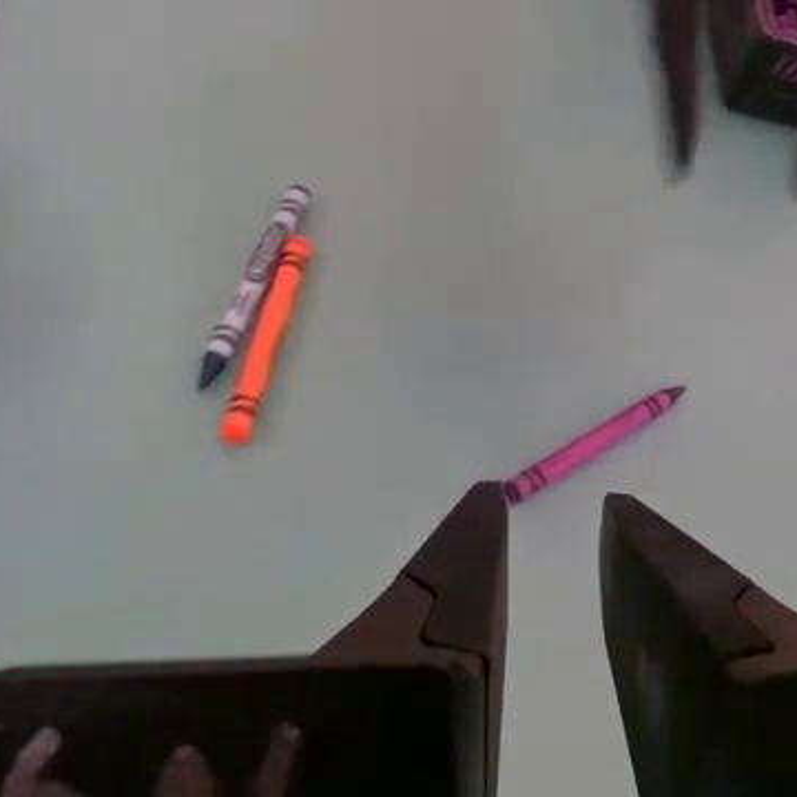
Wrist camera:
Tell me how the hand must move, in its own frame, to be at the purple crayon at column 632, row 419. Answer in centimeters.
right 4.2 centimeters, then down 4.6 centimeters, then forward 15.8 centimeters

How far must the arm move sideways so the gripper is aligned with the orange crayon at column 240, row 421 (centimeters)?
left 9.1 centimeters

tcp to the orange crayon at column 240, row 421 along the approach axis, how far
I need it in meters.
around 0.113 meters

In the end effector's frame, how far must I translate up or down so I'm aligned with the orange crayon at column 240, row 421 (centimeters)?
down 2.9 centimeters

